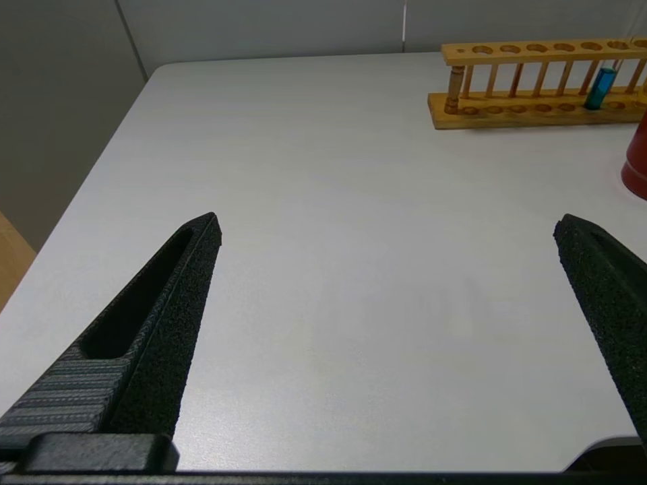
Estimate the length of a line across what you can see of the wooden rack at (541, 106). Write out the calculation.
Physical span ≈ 7.9 cm
Edges: (540, 42), (543, 125)
Span in pixels = √((543 - 540)² + (125 - 42)²) = 83 px
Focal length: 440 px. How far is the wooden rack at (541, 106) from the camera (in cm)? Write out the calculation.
Depth = focal length × physical span / span in pixels = 440 × 7.9 / 83 = 41.9 cm
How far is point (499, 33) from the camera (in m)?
0.547
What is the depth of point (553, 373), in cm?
25.7
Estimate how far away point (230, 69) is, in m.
0.534
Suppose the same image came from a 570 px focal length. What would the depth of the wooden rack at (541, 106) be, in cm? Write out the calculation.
Depth = focal length × physical span / span in pixels = 570 × 7.9 / 83 = 54.3 cm
